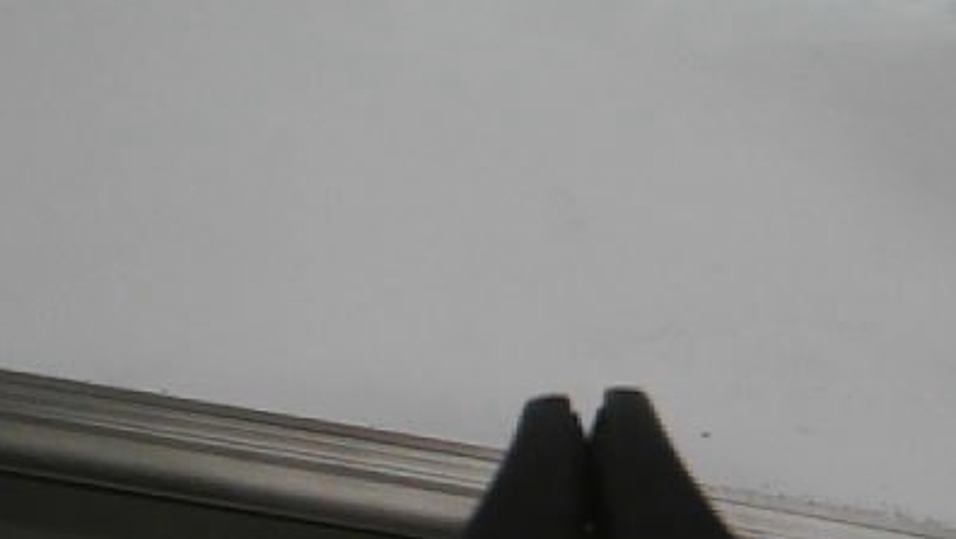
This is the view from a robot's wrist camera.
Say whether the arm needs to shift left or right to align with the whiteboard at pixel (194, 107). Left, that's it.
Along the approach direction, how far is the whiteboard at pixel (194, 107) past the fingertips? Approx. 190 millimeters.
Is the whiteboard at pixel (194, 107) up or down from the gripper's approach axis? Move down.
